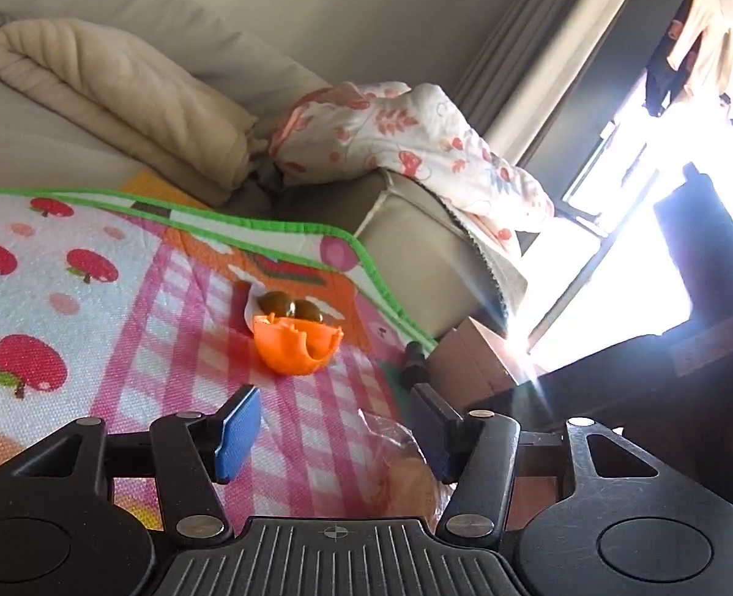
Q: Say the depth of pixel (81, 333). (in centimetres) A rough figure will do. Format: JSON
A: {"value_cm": 17}
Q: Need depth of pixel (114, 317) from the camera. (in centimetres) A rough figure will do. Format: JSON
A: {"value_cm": 19}
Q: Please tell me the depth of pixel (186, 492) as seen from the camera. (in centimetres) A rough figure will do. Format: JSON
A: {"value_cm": 7}
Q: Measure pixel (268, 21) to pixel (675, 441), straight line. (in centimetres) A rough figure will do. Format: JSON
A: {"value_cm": 126}
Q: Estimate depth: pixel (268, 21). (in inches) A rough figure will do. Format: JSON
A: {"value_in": 41}
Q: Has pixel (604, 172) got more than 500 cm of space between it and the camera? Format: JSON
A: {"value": false}
